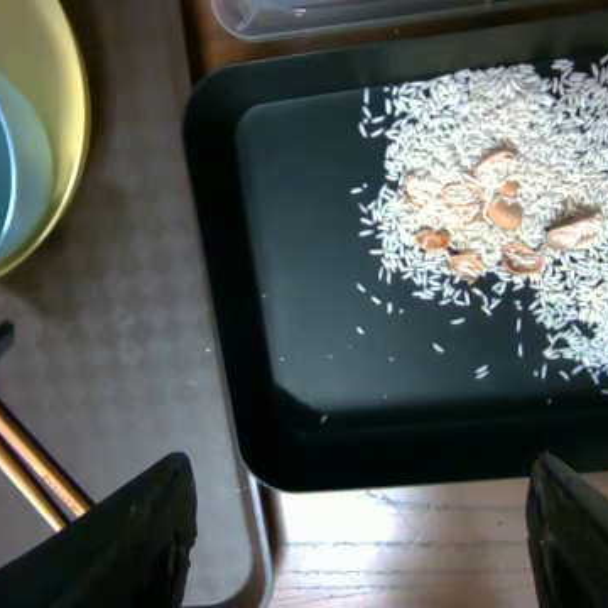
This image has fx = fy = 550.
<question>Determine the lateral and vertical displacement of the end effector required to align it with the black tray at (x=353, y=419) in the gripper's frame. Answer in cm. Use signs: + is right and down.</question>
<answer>[-0.1, 10.2]</answer>
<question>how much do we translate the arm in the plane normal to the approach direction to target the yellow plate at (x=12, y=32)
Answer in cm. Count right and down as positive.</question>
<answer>[-16.0, -8.0]</answer>
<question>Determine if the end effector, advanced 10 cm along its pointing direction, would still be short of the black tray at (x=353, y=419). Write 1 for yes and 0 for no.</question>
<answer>1</answer>
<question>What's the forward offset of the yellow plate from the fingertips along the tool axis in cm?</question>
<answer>20.8</answer>
